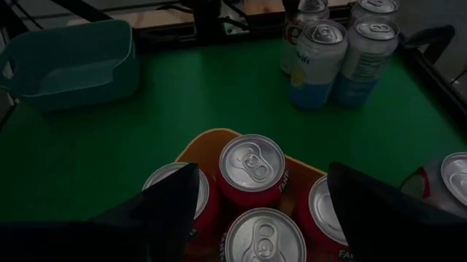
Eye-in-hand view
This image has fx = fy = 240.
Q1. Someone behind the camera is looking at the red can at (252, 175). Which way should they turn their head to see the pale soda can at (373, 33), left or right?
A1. Right

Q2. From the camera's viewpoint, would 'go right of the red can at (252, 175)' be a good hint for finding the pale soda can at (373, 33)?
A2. Yes

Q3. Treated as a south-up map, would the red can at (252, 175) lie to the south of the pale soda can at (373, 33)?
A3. No

